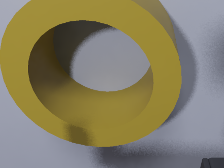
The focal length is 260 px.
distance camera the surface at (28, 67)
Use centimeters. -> 16.1 centimeters
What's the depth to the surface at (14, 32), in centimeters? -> 15.0 centimeters
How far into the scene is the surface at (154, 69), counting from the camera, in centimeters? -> 15.0 centimeters
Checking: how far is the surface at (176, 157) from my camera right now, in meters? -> 0.251 meters
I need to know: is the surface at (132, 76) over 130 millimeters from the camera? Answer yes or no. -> yes
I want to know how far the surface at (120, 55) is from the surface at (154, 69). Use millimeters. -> 56 millimeters
